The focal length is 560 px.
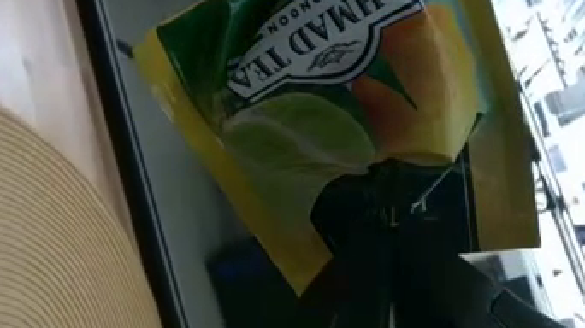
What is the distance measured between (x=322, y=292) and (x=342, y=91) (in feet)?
0.14

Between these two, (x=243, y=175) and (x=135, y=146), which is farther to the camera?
(x=135, y=146)

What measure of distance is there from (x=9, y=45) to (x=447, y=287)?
43.3 cm

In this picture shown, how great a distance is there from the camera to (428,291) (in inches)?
2.99

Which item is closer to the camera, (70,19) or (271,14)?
(271,14)

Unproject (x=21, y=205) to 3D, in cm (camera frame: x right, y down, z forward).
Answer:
(-17.6, 2.7, 38.0)

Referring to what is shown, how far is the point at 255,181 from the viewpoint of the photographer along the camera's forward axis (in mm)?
105

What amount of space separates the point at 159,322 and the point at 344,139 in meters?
0.43

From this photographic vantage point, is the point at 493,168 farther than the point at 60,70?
No

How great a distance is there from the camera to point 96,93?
52.9 cm

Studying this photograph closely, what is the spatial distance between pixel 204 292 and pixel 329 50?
2.78 m

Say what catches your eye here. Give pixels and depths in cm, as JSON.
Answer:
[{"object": "yellow-green tea sachet", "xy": [334, 74], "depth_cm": 10.1}]

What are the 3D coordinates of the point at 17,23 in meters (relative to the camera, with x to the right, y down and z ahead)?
(-0.210, -0.109, 0.446)

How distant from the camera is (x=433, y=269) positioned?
0.265ft

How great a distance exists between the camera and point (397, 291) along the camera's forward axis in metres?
0.09

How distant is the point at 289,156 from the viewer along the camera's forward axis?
10.4 centimetres

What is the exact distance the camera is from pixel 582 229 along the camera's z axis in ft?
11.96

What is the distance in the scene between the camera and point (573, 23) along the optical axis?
3.56 metres
